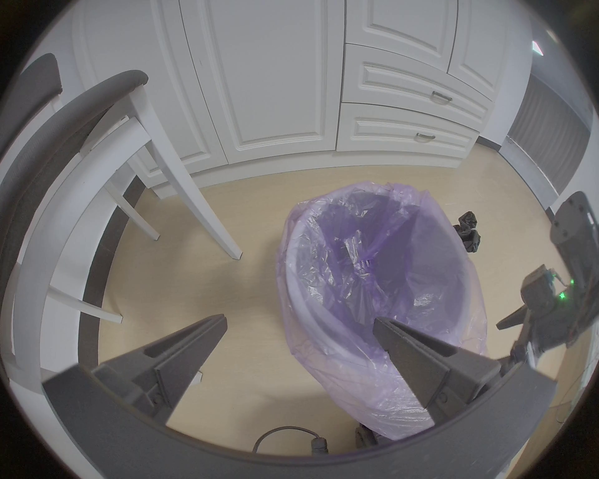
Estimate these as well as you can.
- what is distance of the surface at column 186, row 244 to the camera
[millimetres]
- 469 millimetres
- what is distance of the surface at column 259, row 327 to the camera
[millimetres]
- 340 millimetres
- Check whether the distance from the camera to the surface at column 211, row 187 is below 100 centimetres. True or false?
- true
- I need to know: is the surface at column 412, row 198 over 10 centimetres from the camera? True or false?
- true
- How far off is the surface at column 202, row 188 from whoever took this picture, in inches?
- 24.0 inches
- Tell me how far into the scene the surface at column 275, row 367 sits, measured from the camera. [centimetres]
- 29.1 centimetres
